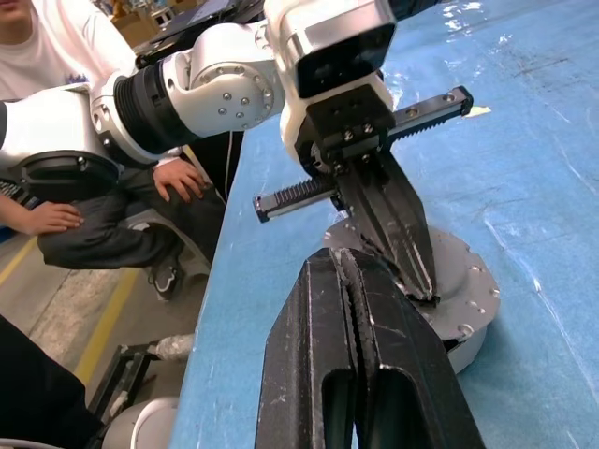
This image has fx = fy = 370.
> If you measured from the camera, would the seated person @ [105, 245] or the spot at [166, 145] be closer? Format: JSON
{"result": "spot at [166, 145]"}
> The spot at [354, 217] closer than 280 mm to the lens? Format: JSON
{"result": true}
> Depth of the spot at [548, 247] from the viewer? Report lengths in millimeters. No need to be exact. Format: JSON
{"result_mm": 240}
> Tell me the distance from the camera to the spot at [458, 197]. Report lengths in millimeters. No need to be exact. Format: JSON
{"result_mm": 301}
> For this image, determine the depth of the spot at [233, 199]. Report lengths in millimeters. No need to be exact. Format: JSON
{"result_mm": 430}
